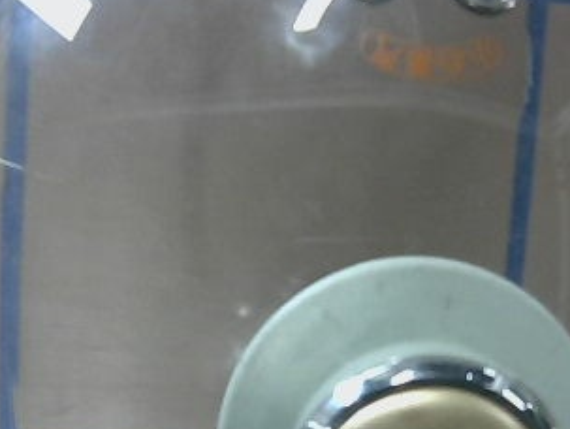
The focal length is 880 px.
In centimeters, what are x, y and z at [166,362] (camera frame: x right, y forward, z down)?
(-5.8, 43.1, 7.2)

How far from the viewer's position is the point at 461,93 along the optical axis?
0.437 metres

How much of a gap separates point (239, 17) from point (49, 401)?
0.200 meters

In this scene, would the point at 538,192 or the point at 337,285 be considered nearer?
the point at 337,285

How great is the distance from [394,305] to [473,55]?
0.290m

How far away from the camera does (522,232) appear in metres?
0.436

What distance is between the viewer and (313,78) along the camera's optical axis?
427mm

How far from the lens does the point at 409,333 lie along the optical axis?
17.1cm

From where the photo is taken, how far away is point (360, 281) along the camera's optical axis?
6.86 inches

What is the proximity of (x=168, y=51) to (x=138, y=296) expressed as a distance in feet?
0.378

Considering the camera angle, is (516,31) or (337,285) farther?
(516,31)

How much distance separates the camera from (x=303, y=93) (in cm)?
42.7

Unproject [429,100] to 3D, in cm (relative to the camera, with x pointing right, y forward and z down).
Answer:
(7.2, 43.6, -5.6)

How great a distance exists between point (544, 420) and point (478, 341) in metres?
0.031

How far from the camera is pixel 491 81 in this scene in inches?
17.19

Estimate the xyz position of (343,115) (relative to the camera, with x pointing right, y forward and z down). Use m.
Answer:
(0.029, 0.431, -0.048)

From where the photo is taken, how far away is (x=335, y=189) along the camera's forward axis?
17.20 inches

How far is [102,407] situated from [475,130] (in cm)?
22.7

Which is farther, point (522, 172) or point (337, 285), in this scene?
point (522, 172)

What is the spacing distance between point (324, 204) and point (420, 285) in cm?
26.2

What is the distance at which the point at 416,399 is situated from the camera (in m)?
0.144
